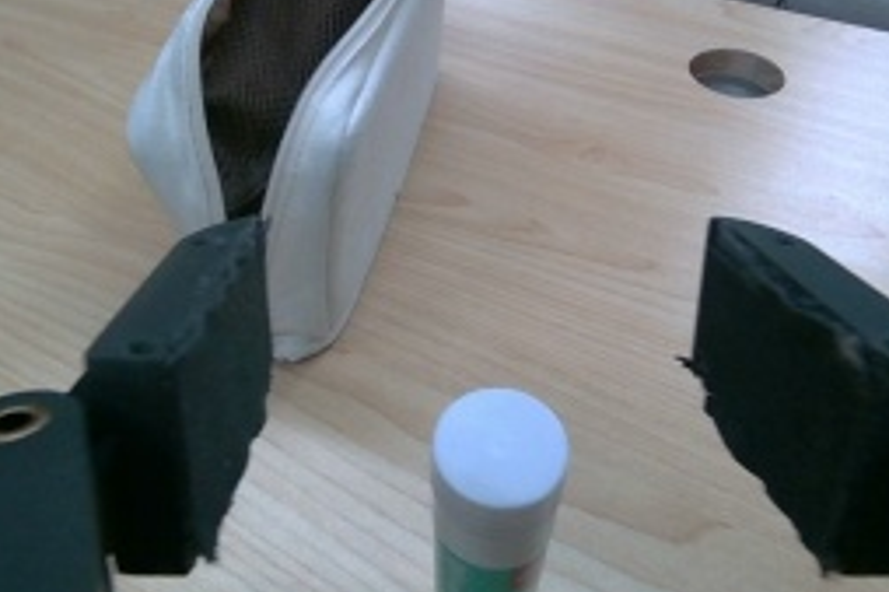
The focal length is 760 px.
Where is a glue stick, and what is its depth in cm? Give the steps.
Location: (498, 432)
Edge pixels: (435, 516), (551, 516)
Size in pixels = 551 - 435 = 116 px
Real size ≈ 2.2 cm
Depth = focal length * real size / size in pixels = 760 * 2.2 / 116 = 14.4 cm
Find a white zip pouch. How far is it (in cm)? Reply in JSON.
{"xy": [246, 145], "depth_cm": 25.0}
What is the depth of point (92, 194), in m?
0.345
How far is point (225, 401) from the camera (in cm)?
8.0
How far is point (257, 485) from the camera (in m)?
0.240
